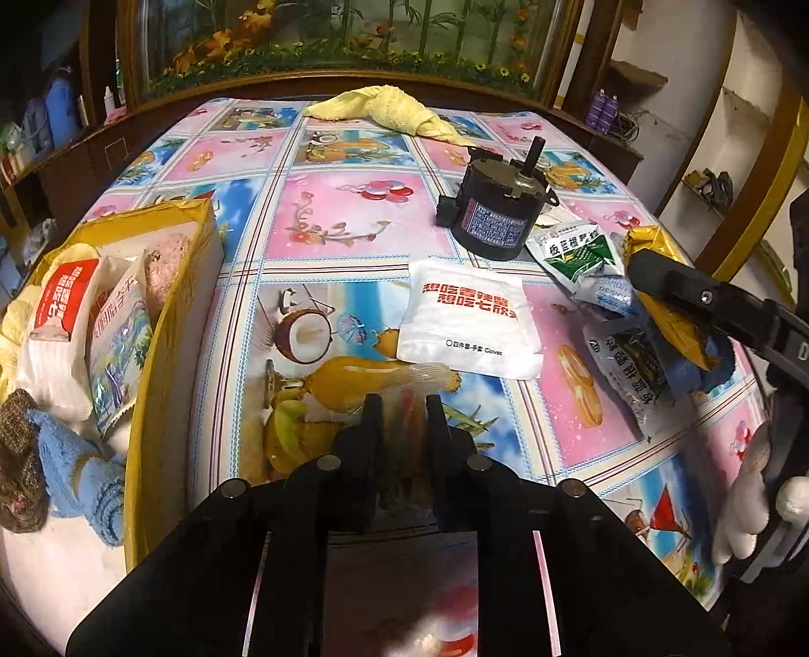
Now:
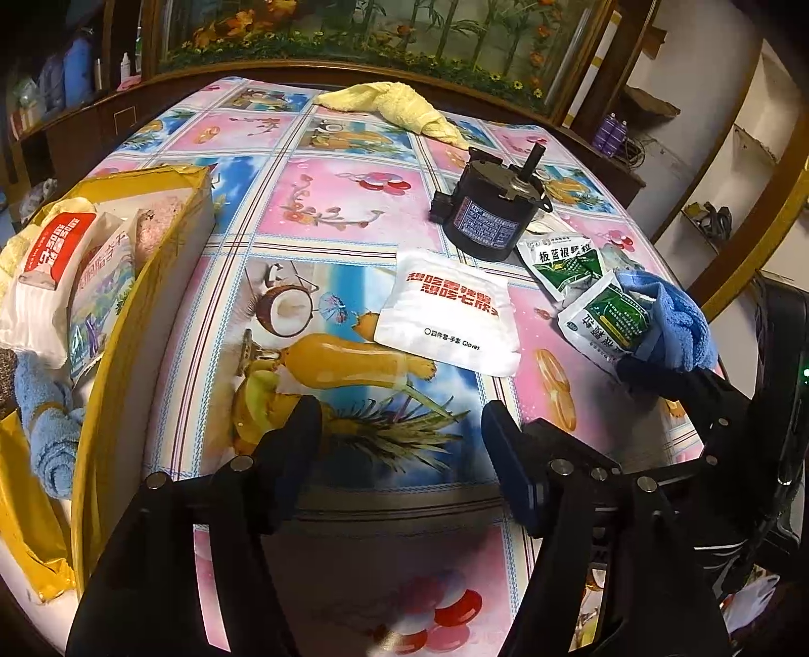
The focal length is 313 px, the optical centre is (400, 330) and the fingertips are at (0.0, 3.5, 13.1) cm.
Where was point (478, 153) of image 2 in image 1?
[478, 152]
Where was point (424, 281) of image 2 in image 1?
[440, 291]
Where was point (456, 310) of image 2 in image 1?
[475, 317]
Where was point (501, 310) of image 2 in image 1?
[519, 311]
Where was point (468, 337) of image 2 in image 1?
[489, 344]
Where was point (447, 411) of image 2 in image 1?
[475, 420]
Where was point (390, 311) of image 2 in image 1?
[409, 326]
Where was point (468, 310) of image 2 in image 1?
[486, 315]
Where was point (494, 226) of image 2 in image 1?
[503, 226]
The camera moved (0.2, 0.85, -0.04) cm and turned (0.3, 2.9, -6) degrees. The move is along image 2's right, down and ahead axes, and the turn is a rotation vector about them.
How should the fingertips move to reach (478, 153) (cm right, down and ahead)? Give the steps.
Same point in image 1: (478, 152)
Lens distortion: too large to triangulate
Depth by eye ≈ 19.7 cm
Right of the camera ≈ 5.7 cm
Down from the camera ≈ -12.9 cm
From the fingertips = (right, down, depth) - fingertips = (5.7, -12.9, 19.7) - (0.0, 3.5, 13.1) = (5.7, -16.4, 6.6) cm
Between the fingers? no
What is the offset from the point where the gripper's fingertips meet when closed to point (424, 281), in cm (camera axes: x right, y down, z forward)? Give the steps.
Same point in image 1: (440, 291)
Lens distortion: small
Without the rotation = (440, 291) rotated by (-0.3, -2.9, 6) degrees = (428, 296)
Shift in y = 296 - 281 = 15 px
Pixels from centre = 296 - 330 = -34 px
Depth = (focal length * move down - pixels from centre * move ahead) / shift = (313 * 0.85 - (-34) * (-0.04)) / 15 = (266.05 - 1.36) / 15 = 264.69 / 15 = 17.6 cm
Right of the camera = (x - centre x) * depth / focal length = (424 - 400) * 17.6 / 313 = 1.3 cm
Down from the camera = (y - centre y) * depth / focal length = (281 - 330) * 17.6 / 313 = -2.8 cm
From the fingertips = (right, down, depth) - fingertips = (1.3, -2.8, 17.6) - (0.0, 3.5, 13.1) = (1.3, -6.3, 4.5) cm
Between the fingers? no
